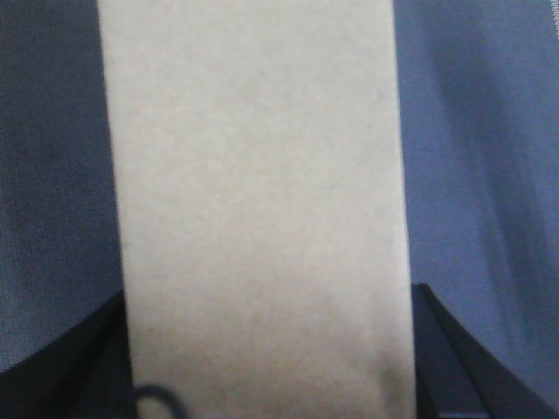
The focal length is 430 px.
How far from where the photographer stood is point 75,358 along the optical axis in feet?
0.24

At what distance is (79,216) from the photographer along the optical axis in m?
0.27

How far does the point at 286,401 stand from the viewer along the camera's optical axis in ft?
0.25

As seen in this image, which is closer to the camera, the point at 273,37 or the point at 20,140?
the point at 273,37

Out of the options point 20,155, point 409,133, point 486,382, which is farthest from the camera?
point 409,133

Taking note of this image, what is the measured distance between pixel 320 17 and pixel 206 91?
24 mm

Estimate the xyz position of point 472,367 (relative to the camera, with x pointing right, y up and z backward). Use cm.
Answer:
(3.3, -2.9, -7.2)

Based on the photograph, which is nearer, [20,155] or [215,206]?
[215,206]

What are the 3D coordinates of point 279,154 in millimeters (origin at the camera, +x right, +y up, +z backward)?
(1, 6, -78)

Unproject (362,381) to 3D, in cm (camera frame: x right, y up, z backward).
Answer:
(1.6, -3.4, -7.7)

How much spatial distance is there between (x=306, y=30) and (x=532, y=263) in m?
0.49

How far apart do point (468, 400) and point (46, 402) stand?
2.44 inches

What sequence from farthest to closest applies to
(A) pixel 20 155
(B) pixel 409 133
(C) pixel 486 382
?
(B) pixel 409 133 → (A) pixel 20 155 → (C) pixel 486 382

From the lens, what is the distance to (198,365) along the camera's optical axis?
0.08 metres

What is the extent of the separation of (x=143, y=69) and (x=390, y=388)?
0.07m

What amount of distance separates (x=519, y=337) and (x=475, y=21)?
1.164 ft

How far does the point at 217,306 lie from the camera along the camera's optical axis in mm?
78

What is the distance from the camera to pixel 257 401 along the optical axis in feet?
0.25

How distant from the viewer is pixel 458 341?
3.12 inches

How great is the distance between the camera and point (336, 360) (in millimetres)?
77

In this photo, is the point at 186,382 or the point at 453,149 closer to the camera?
the point at 186,382

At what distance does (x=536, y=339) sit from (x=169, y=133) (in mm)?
532

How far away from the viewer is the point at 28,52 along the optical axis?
28.0 centimetres
